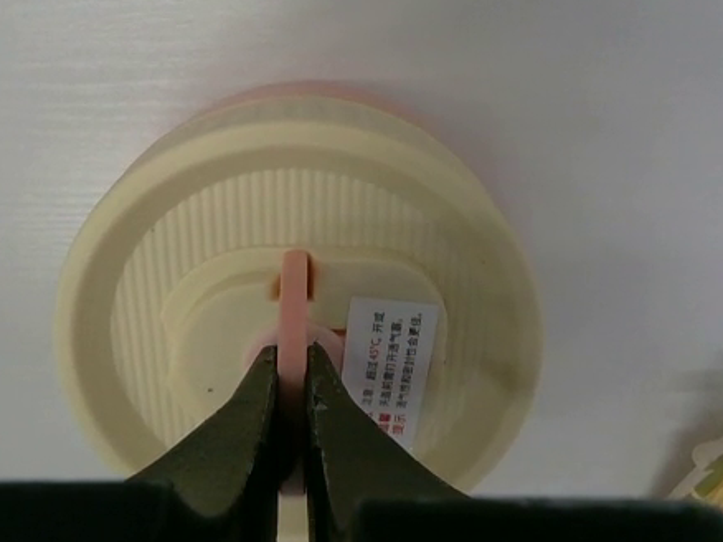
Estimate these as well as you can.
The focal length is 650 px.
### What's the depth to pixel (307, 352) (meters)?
0.135 meters

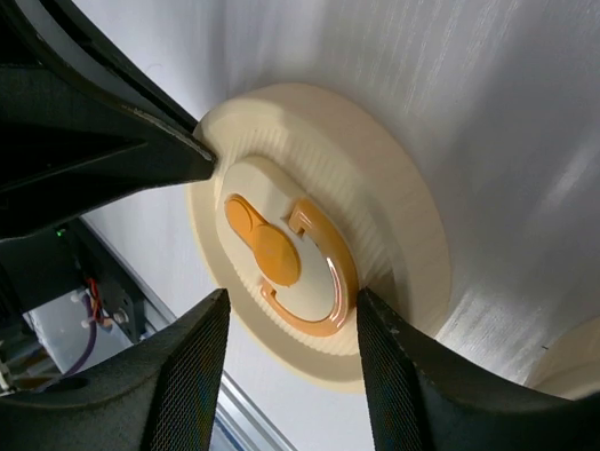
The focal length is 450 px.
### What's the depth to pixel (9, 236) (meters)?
0.138 meters

